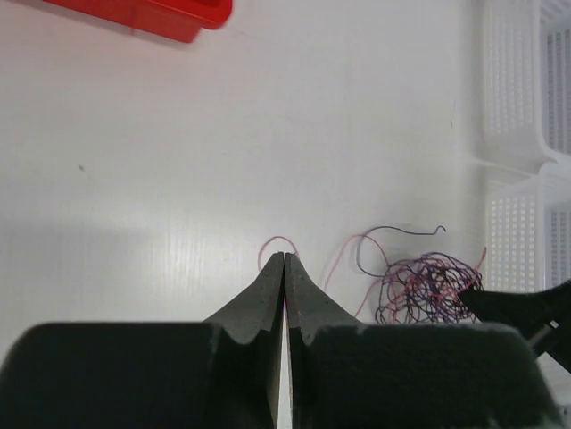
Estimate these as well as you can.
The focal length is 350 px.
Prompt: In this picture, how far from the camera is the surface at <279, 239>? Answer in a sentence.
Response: I'd estimate 40.4 cm.

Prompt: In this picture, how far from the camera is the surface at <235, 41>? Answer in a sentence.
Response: I'd estimate 39.4 cm.

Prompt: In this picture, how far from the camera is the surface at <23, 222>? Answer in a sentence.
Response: I'd estimate 29.7 cm.

